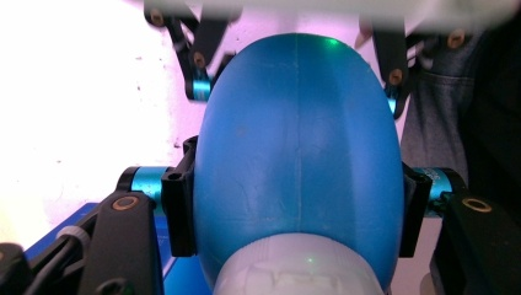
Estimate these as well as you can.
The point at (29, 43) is 0.000 meters above the table.
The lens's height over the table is 0.291 meters.
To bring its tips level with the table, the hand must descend 0.187 meters.
